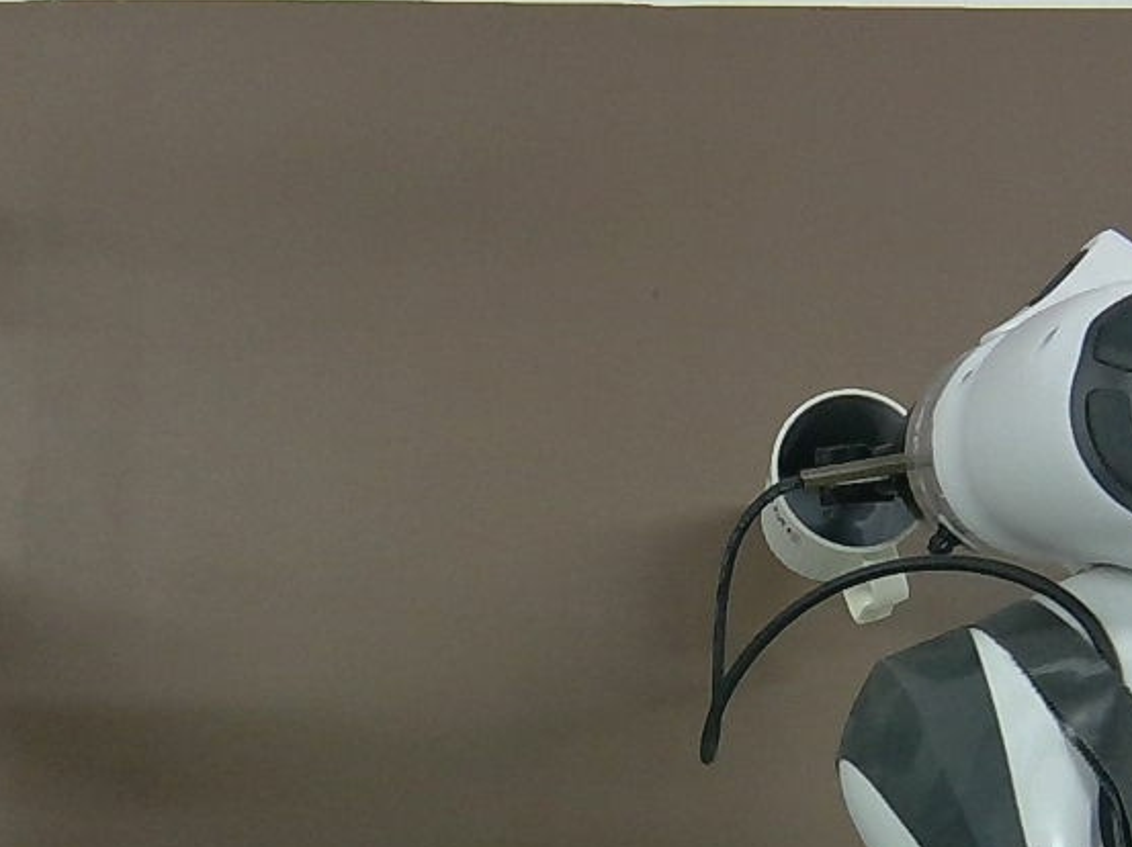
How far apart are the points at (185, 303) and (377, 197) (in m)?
0.14
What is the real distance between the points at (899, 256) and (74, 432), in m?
0.53
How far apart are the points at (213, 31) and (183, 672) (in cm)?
40.8
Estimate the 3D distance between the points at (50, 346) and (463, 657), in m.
0.33
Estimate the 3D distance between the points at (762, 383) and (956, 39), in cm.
25.5
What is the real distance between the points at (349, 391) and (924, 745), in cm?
55.2
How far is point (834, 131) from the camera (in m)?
0.89
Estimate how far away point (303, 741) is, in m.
0.85
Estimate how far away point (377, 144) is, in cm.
88.7
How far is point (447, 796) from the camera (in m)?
0.84
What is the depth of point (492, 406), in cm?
87.3
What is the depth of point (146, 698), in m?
0.85
